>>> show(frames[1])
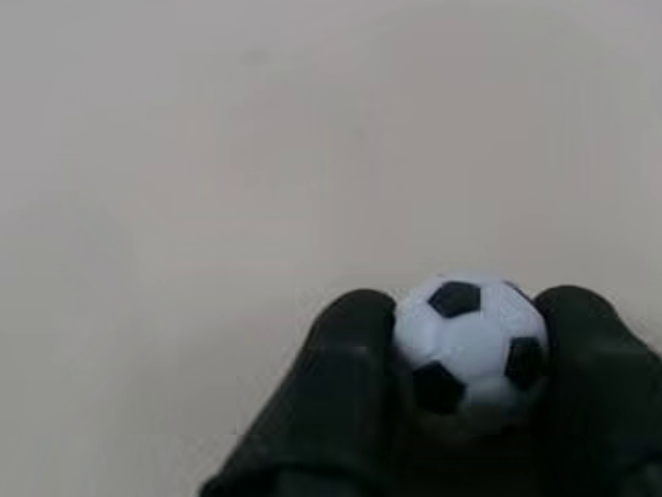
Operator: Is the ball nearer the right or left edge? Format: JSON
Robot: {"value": "right"}
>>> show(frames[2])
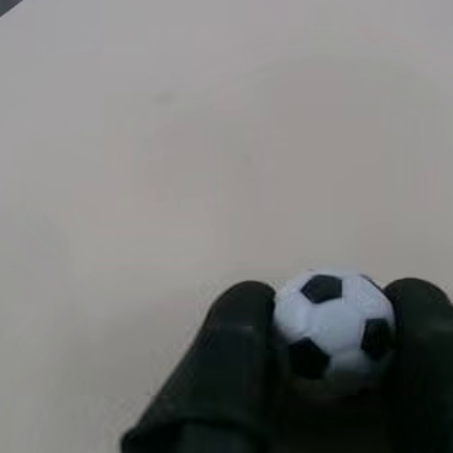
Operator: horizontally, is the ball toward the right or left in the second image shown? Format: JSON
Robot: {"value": "right"}
